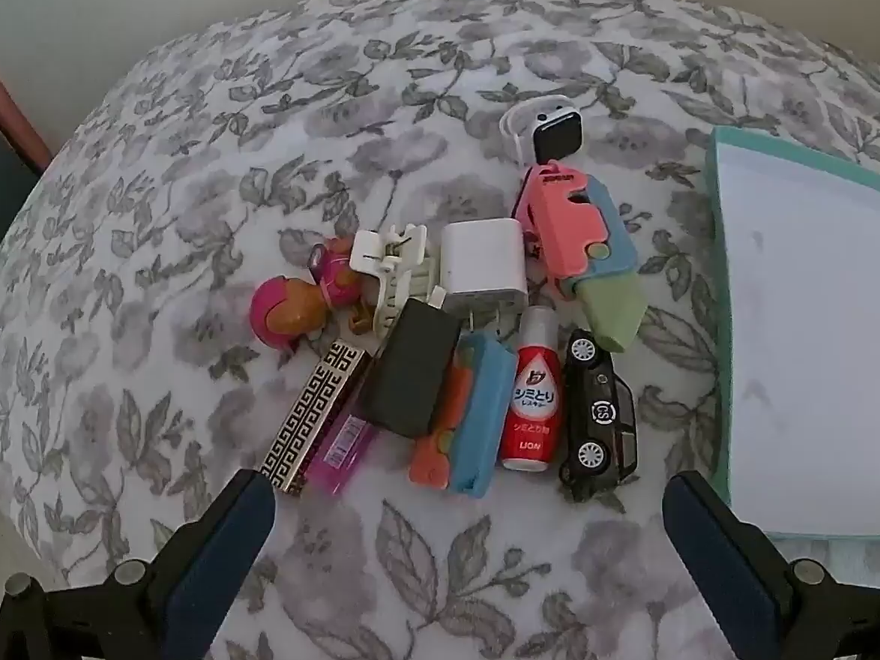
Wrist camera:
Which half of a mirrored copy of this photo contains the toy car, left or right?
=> left
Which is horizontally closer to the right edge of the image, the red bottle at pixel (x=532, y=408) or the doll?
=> the red bottle
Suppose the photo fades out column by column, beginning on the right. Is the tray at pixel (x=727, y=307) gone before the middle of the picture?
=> yes
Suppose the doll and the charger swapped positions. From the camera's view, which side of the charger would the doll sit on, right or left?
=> right
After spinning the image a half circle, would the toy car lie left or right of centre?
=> left
